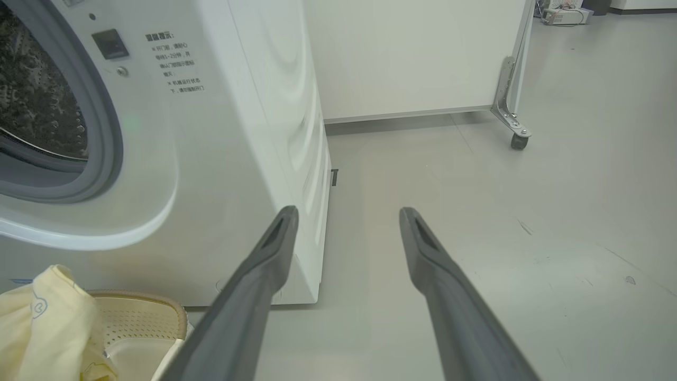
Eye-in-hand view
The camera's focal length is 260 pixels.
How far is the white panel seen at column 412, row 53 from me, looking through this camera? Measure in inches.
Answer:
27.4
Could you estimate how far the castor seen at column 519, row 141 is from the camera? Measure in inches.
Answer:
27.5
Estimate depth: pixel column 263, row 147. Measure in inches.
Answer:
9.7
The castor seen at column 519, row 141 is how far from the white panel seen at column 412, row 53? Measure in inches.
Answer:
14.7
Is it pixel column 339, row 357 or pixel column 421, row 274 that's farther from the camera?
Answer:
pixel column 339, row 357
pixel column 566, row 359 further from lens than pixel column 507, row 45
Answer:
No
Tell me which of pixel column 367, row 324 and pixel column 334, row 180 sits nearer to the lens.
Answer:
pixel column 367, row 324
